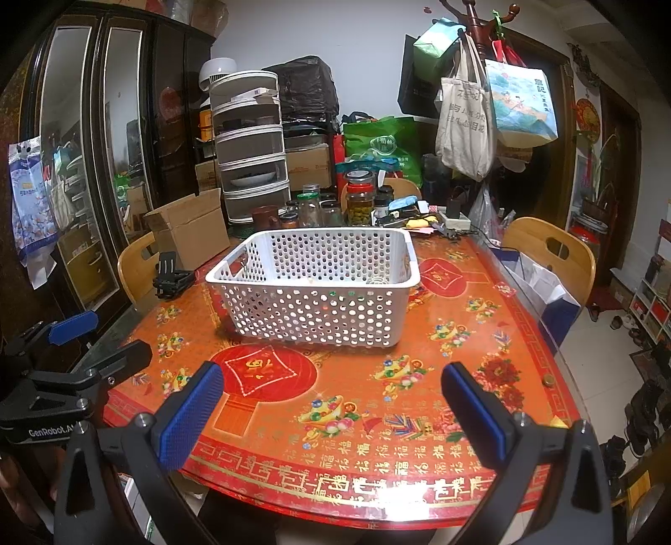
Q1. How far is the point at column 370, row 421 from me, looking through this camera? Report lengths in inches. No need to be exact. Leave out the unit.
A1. 11

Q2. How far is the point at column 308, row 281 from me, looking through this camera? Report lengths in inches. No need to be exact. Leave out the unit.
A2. 21

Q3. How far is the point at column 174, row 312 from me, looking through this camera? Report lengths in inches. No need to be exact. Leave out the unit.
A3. 20

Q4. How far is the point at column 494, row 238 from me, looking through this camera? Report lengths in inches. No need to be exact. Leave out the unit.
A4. 34

